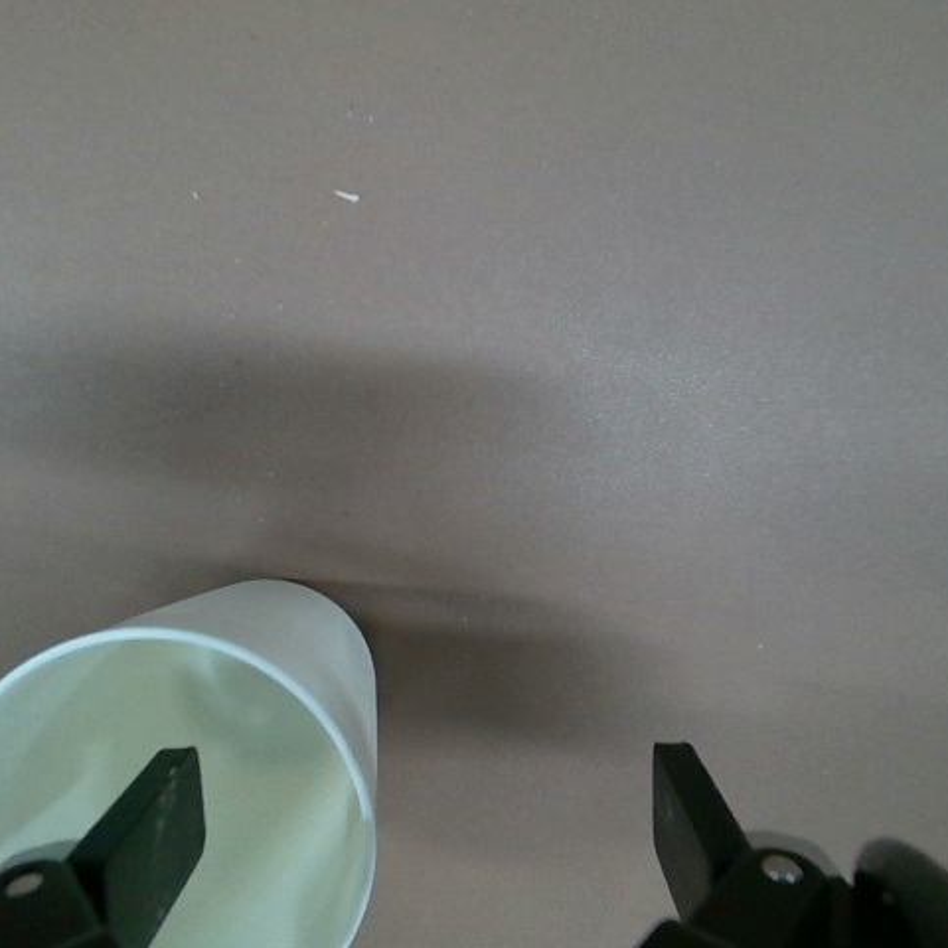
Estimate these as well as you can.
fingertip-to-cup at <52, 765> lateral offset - Left: 7.8 cm
